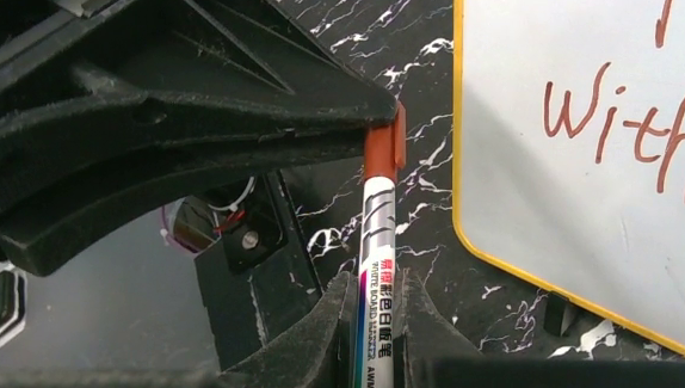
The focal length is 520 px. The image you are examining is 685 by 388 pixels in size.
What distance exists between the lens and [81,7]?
0.147 meters

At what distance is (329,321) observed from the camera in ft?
0.331

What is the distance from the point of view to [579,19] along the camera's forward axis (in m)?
0.246

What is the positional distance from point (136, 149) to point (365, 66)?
42.7 centimetres

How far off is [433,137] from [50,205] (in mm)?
361

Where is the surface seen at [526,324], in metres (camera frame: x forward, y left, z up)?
(0.352, -0.131, -0.093)

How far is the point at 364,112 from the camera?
17.3 cm

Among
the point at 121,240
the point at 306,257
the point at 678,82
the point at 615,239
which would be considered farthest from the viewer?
the point at 121,240

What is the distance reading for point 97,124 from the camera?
5.39 inches

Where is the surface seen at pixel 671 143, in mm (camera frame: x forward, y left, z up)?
(233, -159, 25)

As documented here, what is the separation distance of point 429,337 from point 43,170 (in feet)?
0.339

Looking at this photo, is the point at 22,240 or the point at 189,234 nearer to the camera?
the point at 22,240

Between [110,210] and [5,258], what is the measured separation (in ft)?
0.102

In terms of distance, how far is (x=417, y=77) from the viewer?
51.6 cm

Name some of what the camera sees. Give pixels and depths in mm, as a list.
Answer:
- marker (377,334): 120 mm

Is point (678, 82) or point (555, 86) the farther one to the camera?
point (555, 86)

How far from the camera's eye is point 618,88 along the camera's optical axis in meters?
0.243

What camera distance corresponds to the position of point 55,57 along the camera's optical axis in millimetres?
137
